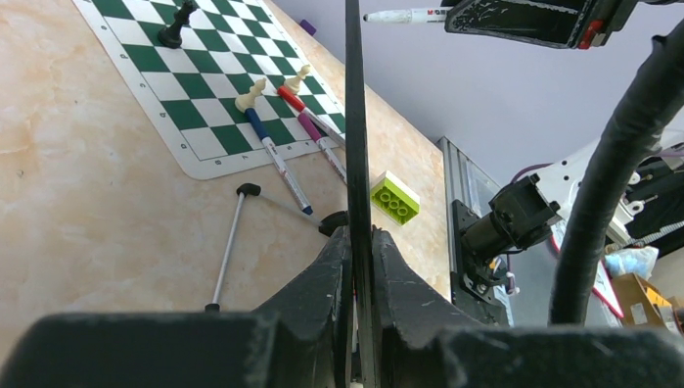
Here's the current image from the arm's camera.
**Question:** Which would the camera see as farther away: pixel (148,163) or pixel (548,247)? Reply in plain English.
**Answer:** Pixel (548,247) is the farther one.

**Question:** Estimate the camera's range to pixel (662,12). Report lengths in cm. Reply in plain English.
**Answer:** That's 69.1 centimetres.

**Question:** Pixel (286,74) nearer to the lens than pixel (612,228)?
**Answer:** yes

